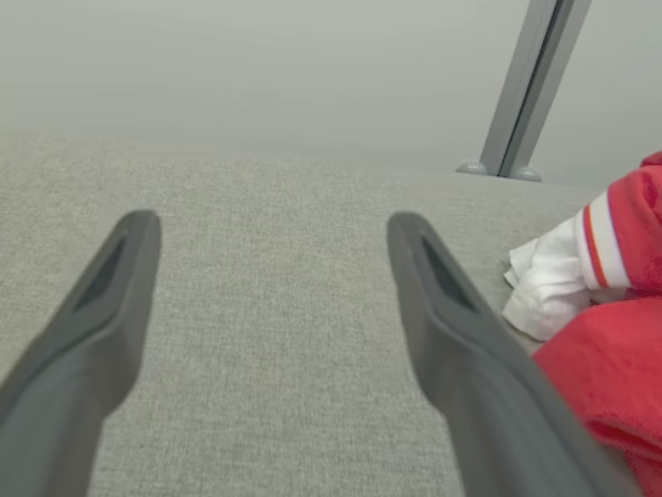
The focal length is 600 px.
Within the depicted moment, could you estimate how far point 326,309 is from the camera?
0.928 ft

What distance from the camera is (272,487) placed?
207 millimetres

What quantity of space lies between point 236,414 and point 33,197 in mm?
193

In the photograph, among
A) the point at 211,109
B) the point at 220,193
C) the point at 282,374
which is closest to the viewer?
the point at 282,374

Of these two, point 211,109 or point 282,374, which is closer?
point 282,374

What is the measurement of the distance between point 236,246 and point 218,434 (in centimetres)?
11.8

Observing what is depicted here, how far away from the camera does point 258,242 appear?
0.32 metres

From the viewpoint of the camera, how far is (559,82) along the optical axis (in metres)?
0.70

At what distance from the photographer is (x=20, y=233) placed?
298mm

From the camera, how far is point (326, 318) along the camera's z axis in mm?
277

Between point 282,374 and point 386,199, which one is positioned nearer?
point 282,374

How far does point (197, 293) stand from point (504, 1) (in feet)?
1.75

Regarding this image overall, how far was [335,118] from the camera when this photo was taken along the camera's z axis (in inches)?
28.32

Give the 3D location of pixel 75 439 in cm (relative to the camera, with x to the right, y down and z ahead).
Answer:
(-3.0, 2.3, 7.1)

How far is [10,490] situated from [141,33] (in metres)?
0.68

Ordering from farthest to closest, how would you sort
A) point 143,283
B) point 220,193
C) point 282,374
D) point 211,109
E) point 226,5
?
point 211,109
point 226,5
point 220,193
point 282,374
point 143,283

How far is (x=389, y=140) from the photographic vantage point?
73.6 cm

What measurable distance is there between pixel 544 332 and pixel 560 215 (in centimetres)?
14.6

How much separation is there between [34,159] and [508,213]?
31.4 cm

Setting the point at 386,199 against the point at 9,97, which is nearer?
the point at 386,199

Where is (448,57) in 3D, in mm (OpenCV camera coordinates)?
(135, -220, 678)

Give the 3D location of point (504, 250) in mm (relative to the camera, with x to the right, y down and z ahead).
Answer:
(99, 1, 351)

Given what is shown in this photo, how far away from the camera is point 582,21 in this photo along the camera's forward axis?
0.66 m
